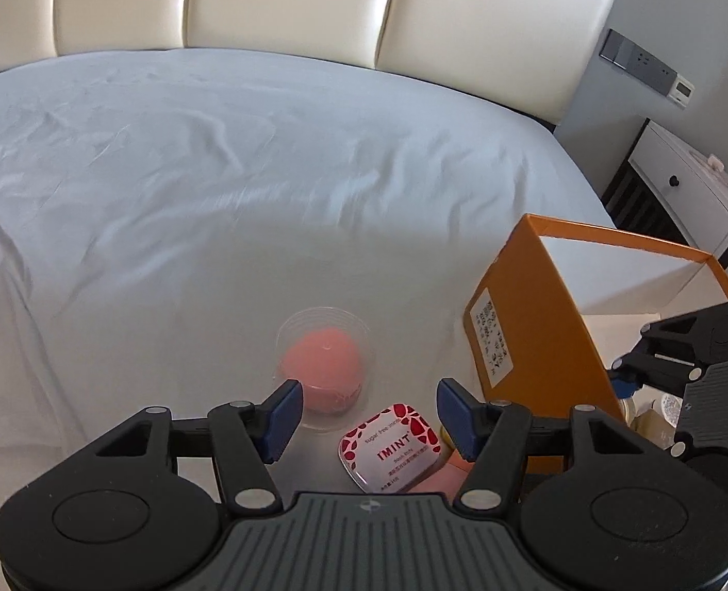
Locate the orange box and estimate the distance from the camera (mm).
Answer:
(522, 338), 233 mm

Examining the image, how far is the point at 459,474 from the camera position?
0.640ft

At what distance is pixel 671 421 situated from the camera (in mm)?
236

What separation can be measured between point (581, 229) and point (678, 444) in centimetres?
18.1

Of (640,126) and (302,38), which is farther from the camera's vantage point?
(640,126)

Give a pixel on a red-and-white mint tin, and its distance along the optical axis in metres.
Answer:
(391, 446), 0.223 metres

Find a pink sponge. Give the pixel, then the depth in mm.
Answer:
[324,358], 219 mm

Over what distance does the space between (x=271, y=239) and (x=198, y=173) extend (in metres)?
0.146

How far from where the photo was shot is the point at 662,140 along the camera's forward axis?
699mm

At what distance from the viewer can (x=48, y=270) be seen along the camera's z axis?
270 mm

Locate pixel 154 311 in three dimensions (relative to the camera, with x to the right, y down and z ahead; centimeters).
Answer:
(-16.6, 1.3, 27.2)

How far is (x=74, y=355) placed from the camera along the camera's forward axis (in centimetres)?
22.9

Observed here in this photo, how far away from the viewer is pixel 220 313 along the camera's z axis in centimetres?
28.5

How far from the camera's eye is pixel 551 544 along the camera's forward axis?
0.046m

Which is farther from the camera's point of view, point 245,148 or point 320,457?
point 245,148

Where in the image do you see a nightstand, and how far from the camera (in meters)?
(687,193), 0.620 meters

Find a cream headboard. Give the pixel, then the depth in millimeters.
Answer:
(291, 3), 641 millimeters

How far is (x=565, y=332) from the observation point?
19.3cm

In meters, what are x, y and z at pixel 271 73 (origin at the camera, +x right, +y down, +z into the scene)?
(-0.183, -0.436, 0.646)

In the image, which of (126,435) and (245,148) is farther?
(245,148)

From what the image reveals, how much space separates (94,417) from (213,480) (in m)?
0.100

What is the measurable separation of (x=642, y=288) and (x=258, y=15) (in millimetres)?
878
